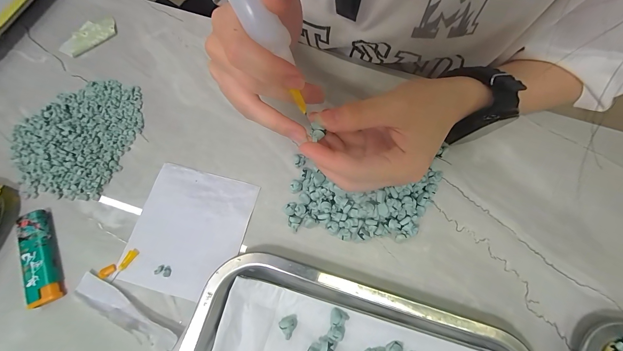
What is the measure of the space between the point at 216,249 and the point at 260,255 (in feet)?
0.146

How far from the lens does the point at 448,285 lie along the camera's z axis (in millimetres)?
238

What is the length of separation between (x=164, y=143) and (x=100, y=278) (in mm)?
130

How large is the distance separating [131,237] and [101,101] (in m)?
0.148

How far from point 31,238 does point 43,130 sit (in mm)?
102

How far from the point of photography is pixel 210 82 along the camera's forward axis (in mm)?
300

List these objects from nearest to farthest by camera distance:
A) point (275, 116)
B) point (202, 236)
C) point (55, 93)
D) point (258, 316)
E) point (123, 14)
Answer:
point (275, 116)
point (258, 316)
point (202, 236)
point (55, 93)
point (123, 14)

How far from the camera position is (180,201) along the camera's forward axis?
25.7cm

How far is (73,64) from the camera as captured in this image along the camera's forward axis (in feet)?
1.005

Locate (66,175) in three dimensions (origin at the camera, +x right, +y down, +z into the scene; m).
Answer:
(-0.227, 0.000, 0.257)

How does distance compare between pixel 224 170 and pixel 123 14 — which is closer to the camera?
pixel 224 170

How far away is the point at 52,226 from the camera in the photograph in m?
0.246

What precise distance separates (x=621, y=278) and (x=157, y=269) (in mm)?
410

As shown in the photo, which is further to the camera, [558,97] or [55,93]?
[55,93]

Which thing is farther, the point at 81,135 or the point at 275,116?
the point at 81,135

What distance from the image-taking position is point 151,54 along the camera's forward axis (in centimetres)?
31.0

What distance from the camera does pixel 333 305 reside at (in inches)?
8.89

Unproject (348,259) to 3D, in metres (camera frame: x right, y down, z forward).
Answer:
(0.033, 0.076, 0.247)

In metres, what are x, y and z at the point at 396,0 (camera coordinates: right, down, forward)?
(0.067, -0.139, 0.216)

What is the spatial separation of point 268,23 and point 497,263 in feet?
0.882

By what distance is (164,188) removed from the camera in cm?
26.1

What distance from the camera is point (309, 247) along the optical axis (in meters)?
0.249

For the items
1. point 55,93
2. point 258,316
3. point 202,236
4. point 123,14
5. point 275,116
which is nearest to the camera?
point 275,116
